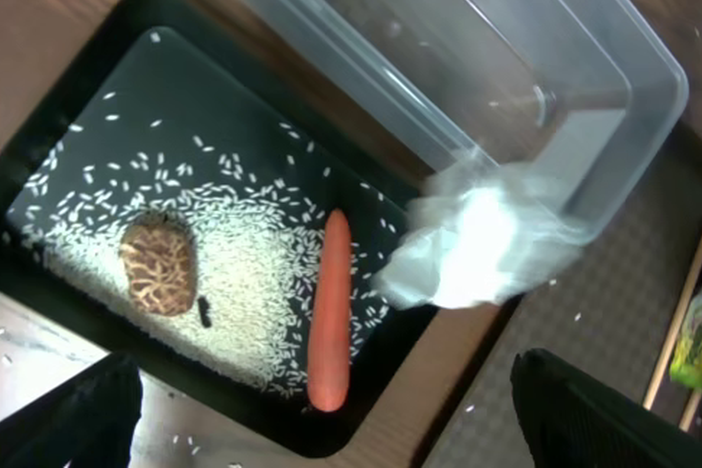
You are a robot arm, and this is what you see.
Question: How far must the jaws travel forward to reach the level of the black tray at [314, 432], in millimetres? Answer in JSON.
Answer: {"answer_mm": 158}

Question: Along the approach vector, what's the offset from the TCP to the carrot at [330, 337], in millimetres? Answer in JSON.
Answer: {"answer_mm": 178}

